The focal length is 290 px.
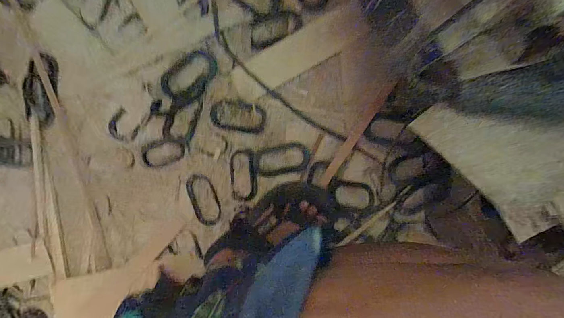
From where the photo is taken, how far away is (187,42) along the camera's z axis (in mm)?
513

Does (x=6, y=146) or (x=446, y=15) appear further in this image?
(x=6, y=146)

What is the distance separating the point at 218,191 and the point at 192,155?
0.081 m

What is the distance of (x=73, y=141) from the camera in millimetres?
541

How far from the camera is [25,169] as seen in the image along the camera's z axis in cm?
54.5

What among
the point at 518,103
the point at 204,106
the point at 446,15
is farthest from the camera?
the point at 204,106

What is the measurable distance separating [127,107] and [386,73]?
1.520 ft

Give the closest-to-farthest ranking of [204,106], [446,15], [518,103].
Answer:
1. [518,103]
2. [446,15]
3. [204,106]

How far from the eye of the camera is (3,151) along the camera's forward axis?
539mm

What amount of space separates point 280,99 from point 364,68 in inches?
6.15

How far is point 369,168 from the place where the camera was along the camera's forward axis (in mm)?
514

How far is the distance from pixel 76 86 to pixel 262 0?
372 millimetres

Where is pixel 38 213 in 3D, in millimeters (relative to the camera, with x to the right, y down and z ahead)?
(-470, 105, 555)

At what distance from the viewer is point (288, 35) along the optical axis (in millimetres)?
514

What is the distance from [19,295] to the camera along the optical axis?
0.565 m

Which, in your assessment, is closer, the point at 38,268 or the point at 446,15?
the point at 446,15

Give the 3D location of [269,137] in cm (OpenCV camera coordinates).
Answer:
(-2.3, -4.0, 54.3)

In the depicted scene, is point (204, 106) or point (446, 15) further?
point (204, 106)

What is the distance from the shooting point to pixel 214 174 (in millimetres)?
534

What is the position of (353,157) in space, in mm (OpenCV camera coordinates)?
(132, -2, 529)

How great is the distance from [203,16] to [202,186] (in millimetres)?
307

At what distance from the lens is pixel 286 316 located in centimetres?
23.0

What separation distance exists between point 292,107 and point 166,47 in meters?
0.246
